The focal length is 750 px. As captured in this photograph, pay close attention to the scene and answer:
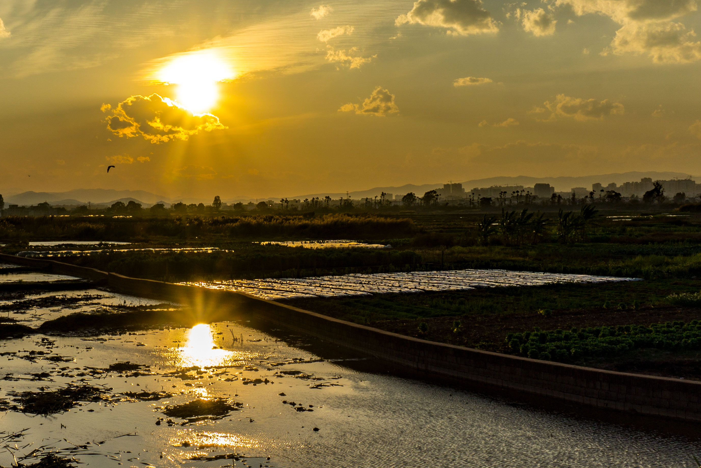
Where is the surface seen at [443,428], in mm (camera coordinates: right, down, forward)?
(1784, 4073, 17080)

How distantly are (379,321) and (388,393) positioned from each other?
9.06 meters

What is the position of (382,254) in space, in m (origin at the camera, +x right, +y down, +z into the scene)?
(1.94, 1.47, 58.08)

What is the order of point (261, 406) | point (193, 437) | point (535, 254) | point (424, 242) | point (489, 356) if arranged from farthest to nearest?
point (424, 242), point (535, 254), point (489, 356), point (261, 406), point (193, 437)

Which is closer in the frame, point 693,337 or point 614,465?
point 614,465

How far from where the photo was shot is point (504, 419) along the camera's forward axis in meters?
18.2

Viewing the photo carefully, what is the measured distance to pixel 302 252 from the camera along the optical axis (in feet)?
192

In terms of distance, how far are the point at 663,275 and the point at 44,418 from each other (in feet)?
125

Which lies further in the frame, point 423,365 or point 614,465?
point 423,365

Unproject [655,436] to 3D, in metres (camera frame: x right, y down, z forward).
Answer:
(5.84, 3.98, 17.15)

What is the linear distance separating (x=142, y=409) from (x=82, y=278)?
31906 millimetres

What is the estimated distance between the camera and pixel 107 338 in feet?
87.6

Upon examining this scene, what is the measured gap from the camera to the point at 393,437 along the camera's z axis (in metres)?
16.1

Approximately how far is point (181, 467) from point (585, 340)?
585 inches

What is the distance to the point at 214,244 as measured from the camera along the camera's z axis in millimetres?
71374

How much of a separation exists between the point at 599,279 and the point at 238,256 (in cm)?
2276

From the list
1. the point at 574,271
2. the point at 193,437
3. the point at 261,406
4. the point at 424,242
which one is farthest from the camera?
the point at 424,242

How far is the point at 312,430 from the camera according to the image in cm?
1614

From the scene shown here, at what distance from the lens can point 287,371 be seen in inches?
872

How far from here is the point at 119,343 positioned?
84.8ft

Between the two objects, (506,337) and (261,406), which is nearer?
(261,406)

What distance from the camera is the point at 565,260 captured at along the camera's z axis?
2207 inches

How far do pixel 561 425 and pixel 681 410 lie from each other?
252 cm
